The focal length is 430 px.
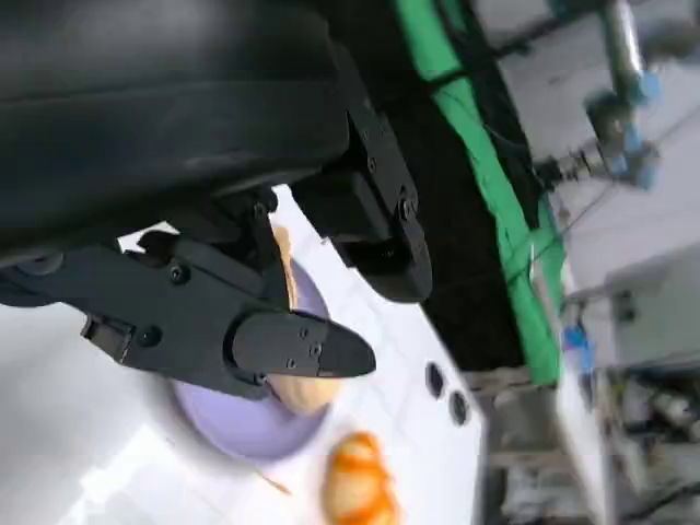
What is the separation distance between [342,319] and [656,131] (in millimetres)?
1608

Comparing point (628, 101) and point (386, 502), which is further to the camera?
point (628, 101)

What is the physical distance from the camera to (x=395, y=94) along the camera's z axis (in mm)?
878

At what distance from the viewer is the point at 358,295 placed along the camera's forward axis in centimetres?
55.3

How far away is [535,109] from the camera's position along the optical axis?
1694mm

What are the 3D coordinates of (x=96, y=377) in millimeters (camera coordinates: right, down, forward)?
(-168, 74, 277)

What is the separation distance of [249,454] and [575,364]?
3.281 feet

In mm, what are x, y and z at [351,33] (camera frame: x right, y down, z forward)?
(-9, -478, 882)

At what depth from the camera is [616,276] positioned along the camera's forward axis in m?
1.28

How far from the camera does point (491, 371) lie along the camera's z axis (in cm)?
93.3

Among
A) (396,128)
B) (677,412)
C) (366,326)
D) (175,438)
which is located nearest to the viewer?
(175,438)

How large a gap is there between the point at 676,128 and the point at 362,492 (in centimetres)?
175.7

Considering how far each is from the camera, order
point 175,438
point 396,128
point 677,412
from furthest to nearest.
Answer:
1. point 677,412
2. point 396,128
3. point 175,438

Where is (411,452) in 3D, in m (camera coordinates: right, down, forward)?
(0.068, 0.231, 0.525)

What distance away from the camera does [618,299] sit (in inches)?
47.61

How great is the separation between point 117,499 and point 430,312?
0.77m

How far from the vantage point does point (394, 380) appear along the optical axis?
551 millimetres

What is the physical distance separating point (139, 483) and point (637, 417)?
6.205 feet

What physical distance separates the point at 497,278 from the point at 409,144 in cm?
32.8

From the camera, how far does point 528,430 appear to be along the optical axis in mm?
1732

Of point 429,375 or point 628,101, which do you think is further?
point 628,101

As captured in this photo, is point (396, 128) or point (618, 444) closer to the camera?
point (396, 128)

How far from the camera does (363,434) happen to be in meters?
0.42
